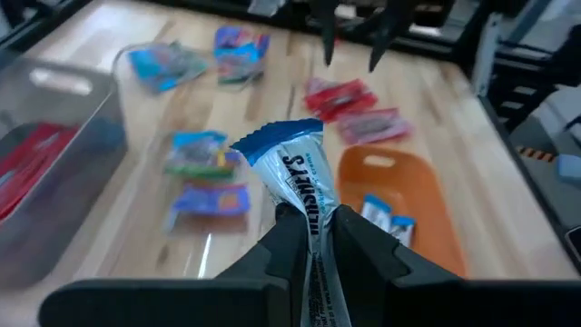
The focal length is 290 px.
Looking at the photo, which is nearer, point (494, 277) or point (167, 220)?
point (167, 220)

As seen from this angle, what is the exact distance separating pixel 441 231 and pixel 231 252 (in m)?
0.20

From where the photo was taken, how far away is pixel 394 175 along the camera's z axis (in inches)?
13.28

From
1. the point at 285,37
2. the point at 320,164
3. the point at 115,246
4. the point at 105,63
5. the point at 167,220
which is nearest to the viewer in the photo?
the point at 320,164

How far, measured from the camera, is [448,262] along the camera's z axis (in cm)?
26.0

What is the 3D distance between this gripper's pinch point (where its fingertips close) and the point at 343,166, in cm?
21.4

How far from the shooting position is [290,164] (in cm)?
10.2

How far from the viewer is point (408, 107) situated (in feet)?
1.58

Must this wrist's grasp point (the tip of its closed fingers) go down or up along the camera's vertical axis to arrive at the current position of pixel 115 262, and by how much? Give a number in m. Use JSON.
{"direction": "down", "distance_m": 0.064}

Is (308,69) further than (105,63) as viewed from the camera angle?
Yes

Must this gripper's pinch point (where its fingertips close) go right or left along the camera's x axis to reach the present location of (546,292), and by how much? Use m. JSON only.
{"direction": "right", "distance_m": 0.020}

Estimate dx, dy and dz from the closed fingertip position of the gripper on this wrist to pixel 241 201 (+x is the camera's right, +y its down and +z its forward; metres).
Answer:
(-0.061, 0.016, 0.187)

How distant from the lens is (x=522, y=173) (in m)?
0.42

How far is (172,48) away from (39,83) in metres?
0.19

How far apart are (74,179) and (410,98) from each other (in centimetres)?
48.0

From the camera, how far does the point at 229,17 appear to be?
57.1 centimetres

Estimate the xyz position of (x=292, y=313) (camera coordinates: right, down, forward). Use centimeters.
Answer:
(0.0, 3.1, 6.3)

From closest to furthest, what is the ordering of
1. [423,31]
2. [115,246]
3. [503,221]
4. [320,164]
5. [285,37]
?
[320,164] < [115,246] < [503,221] < [285,37] < [423,31]

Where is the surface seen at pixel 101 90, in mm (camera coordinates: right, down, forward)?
(-195, -77, 296)

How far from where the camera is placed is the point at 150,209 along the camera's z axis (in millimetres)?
292

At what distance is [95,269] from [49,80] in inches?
7.86

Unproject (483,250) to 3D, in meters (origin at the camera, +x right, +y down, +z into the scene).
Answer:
(0.214, 0.094, 0.328)

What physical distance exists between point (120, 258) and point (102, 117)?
126 mm

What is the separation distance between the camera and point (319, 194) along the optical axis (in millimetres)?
101

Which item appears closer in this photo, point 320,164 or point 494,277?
point 320,164

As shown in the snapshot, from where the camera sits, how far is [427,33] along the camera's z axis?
66.2 cm
